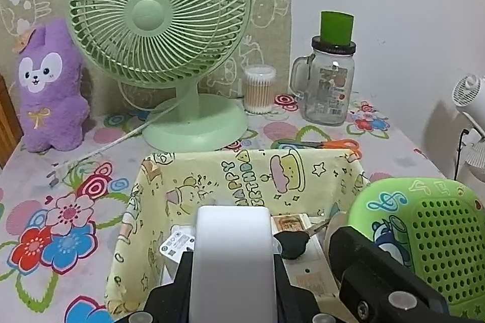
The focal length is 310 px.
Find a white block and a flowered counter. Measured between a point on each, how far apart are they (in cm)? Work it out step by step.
White block: at (231, 272), depth ≈ 9.0 cm
Flowered counter: at (34, 212), depth ≈ 36.3 cm
Gap in the image plane ≈ 26.6 cm
Depth gap = 36.3 - 9.0 = 27.3 cm
Straight-line distance = √(gap in the image plane² + depth gap²) = √(26.6² + 27.3²) = 38.1 cm
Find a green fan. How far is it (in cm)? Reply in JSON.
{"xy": [160, 5], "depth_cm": 27.6}
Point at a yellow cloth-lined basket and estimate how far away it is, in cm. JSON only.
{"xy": [144, 232], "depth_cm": 23.8}
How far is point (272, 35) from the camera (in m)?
0.532
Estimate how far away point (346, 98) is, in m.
0.464
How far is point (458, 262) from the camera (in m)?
0.103
